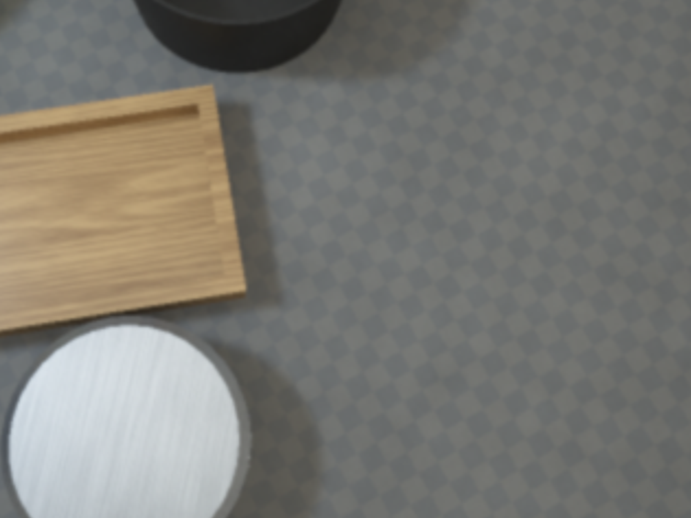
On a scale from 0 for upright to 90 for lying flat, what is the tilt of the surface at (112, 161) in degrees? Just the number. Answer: 90
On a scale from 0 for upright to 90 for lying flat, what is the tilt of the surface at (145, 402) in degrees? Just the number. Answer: 90
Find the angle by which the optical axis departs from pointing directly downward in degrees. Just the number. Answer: 13
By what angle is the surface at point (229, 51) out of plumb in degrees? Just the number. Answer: 5
